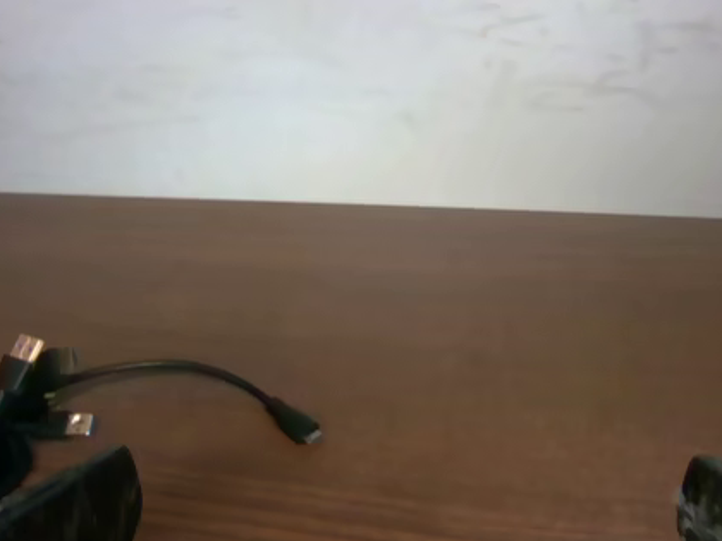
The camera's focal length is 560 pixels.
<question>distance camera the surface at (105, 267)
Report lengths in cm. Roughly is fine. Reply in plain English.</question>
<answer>The z-distance from the camera to the surface at (105, 267) is 54 cm.</answer>
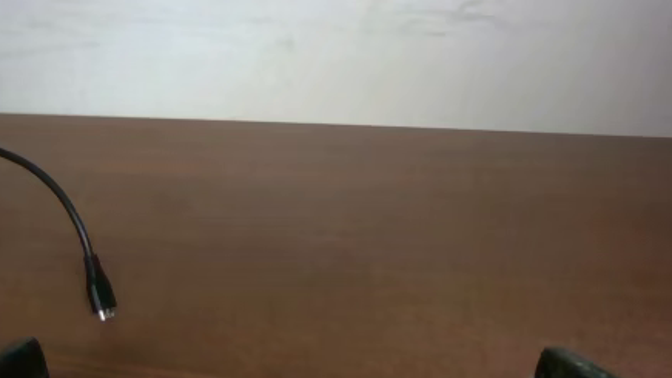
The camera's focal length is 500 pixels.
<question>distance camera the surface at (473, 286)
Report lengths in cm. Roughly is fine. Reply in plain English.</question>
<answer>The z-distance from the camera to the surface at (473, 286) is 38 cm.</answer>
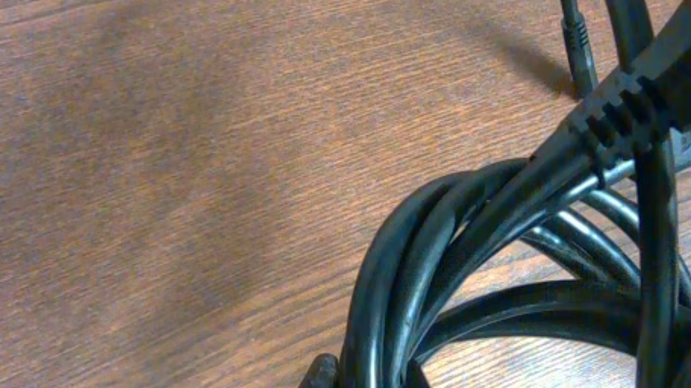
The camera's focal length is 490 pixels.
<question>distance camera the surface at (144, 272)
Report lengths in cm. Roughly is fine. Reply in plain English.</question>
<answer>The z-distance from the camera to the surface at (144, 272) is 19 cm.</answer>
